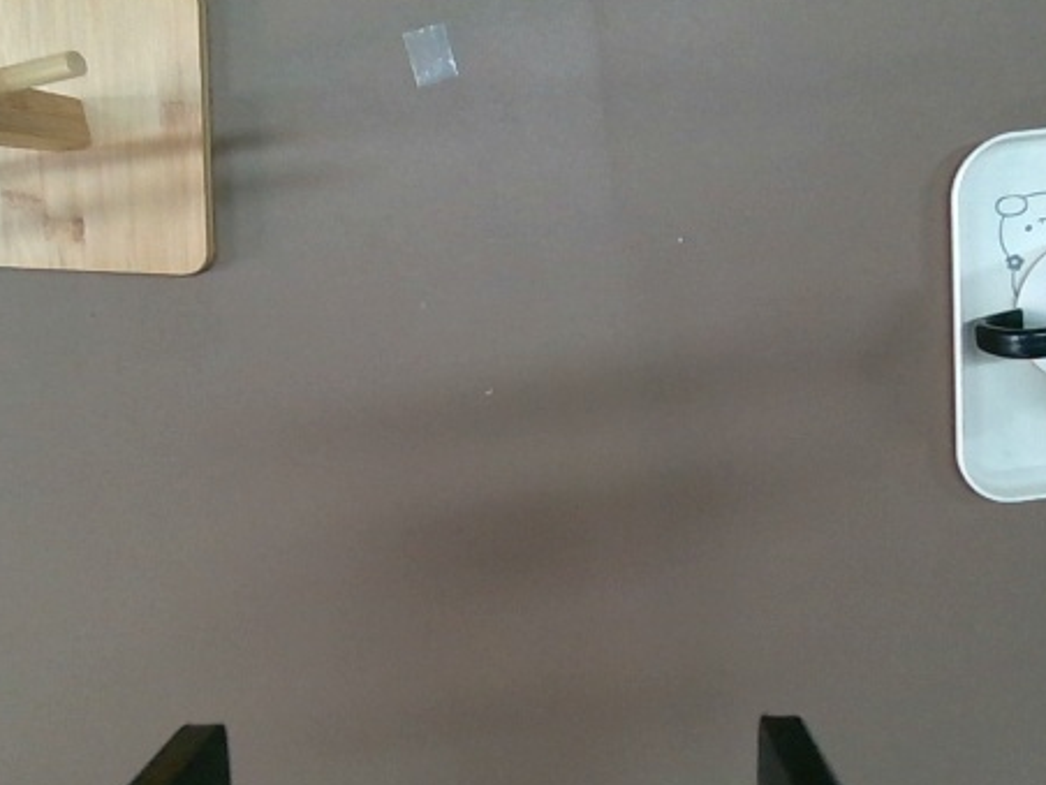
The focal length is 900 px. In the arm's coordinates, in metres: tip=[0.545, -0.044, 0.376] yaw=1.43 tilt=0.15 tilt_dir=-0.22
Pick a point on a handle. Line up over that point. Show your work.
Handle: pixel (1003, 334)
Where the gripper would land: (545, 356)
Error right in the image ≈ 0.244 m
Error up in the image ≈ 0.018 m
Image right, in the arm's axes = (cos(yaw), sin(yaw)) = (cos(1.43), sin(1.43)) = (0.140, 0.990)
Image up, in the arm's axes = (-sin(yaw), cos(yaw)) = (-0.990, 0.140)
Move = error right × image right + error up × image up = 0.244 × (0.140, 0.990) + 0.018 × (-0.990, 0.140) = (0.016, 0.244) m
Target = tip + move = (0.545, -0.044) + (0.016, 0.244) = (0.561, 0.200) m
Distance to move = √(0.016² + 0.244²) = 0.245 m
Already lined up (within 0.02 m)? 0.245 ≥ 0.02, so no
